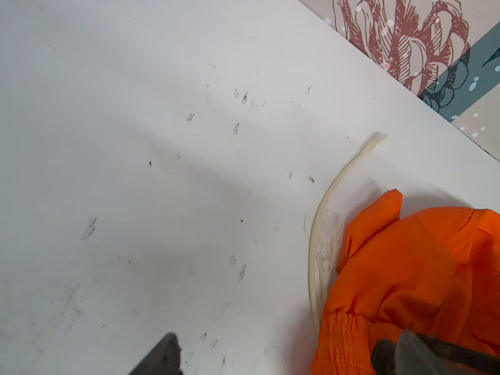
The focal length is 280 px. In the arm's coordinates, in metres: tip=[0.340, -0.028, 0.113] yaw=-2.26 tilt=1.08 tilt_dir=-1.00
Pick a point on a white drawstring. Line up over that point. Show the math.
White drawstring: pixel (315, 241)
Where the gripper would land: (200, 352)
Gap right in the picture ≈ 0.087 m
Gap up in the picture ≈ 0.080 m
Picture right, in the arm's axes = (cos(yaw), sin(yaw)) = (cos(-2.26), sin(-2.26)) = (-0.636, -0.772)
Picture up, in the arm's axes = (-sin(yaw), cos(yaw)) = (0.772, -0.636)
Move = gap right × picture right + gap up × picture up = 0.087 × (-0.636, -0.772) + 0.080 × (0.772, -0.636) = (0.006, -0.118) m
New position = tip + move = (0.340, -0.028) + (0.006, -0.118) = (0.346, -0.146) m
Length of the move = √(0.006² + (-0.118)²) = 0.118 m
Lined up to begin with (within 0.02 m)? 0.118 ≥ 0.02, so no
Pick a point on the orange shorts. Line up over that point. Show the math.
Orange shorts: pixel (430, 277)
Where the gripper would land: (200, 352)
Gap right in the picture ≈ 0.170 m
Gap up in the picture ≈ 0.050 m
Picture right, in the arm's axes = (cos(yaw), sin(yaw)) = (cos(-2.26), sin(-2.26)) = (-0.636, -0.772)
Picture up, in the arm's axes = (-sin(yaw), cos(yaw)) = (0.772, -0.636)
Move = gap right × picture right + gap up × picture up = 0.170 × (-0.636, -0.772) + 0.050 × (0.772, -0.636) = (-0.070, -0.163) m
New position = tip + move = (0.340, -0.028) + (-0.070, -0.163) = (0.270, -0.191) m
Length of the move = √((-0.070)² + (-0.163)²) = 0.177 m
Lined up to begin with (within 0.02 m)? 0.177 ≥ 0.02, so no
